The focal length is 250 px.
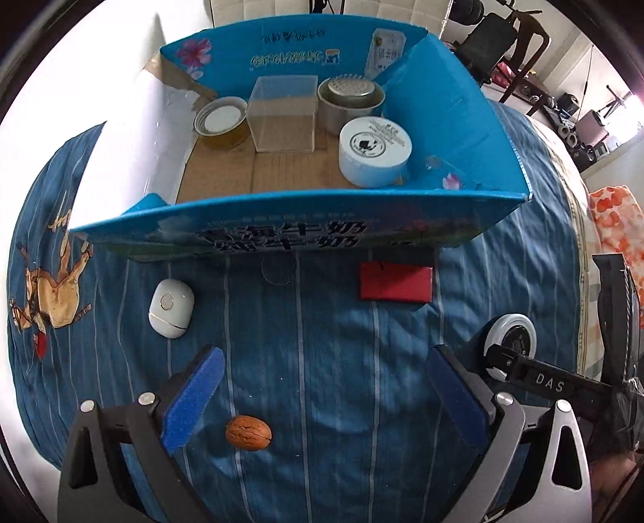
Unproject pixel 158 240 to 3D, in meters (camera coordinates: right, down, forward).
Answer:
(-0.120, -0.024, 0.149)

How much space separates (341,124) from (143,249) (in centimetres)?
21.6

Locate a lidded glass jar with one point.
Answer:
(220, 121)

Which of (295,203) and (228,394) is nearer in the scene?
(295,203)

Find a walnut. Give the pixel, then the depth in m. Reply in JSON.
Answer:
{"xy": [248, 433], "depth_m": 0.168}

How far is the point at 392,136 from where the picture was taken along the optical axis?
0.196m

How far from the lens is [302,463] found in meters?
0.184

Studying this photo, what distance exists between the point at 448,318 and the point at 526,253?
0.477 feet

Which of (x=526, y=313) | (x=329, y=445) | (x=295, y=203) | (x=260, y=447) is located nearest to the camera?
(x=295, y=203)

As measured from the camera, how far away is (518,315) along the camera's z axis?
0.643 ft

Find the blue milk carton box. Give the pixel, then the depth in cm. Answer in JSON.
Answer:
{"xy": [282, 209], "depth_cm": 12.4}

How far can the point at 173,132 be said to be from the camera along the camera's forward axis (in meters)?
0.210

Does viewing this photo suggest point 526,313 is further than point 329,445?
Yes

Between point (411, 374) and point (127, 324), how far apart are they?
0.293 meters

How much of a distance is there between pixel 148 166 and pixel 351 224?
0.717 ft

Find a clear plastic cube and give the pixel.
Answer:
(282, 115)

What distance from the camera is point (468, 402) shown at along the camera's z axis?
0.221 feet

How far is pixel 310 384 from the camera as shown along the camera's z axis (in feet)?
0.656

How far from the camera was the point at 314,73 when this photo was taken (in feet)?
0.740

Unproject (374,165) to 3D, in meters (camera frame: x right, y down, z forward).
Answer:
(0.042, -0.090, 0.189)

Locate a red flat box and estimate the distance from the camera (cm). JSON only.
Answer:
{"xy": [397, 284], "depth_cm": 21.4}

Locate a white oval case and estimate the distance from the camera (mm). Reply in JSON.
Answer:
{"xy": [171, 308], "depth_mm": 191}

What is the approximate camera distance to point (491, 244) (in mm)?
228
